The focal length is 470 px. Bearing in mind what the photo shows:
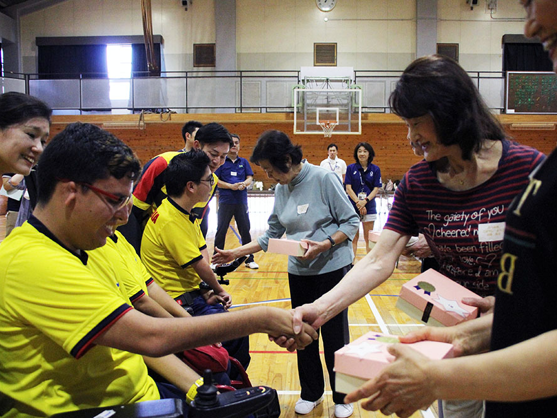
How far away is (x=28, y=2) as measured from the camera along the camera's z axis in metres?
13.9

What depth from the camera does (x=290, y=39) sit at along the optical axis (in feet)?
44.3

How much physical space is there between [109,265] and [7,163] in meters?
0.93

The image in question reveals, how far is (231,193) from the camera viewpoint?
665cm

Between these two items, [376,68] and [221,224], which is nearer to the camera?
[221,224]

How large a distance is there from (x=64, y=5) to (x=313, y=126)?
8461 millimetres

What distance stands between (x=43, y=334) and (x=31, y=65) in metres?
15.4

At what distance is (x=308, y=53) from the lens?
13.5 meters

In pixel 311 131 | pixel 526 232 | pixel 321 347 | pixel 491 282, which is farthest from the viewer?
pixel 311 131

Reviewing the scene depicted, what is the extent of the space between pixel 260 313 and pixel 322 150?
1231cm

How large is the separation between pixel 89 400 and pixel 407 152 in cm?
1310

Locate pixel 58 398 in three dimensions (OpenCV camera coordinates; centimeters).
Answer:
(-58, 50, 124)

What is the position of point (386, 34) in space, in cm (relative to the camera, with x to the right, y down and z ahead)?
(311, -503, 1341)

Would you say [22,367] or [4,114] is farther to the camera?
[4,114]

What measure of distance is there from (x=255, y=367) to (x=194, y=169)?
1598 mm

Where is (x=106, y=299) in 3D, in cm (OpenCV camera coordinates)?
(-45, 24, 122)

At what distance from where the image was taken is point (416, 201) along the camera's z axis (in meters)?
1.56

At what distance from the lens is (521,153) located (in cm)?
139

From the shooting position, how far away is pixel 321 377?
2897 mm

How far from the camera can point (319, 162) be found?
13.5m

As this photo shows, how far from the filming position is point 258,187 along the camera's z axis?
12.5 meters

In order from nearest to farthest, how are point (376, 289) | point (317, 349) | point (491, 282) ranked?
point (491, 282), point (317, 349), point (376, 289)

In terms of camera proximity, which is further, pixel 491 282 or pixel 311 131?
pixel 311 131
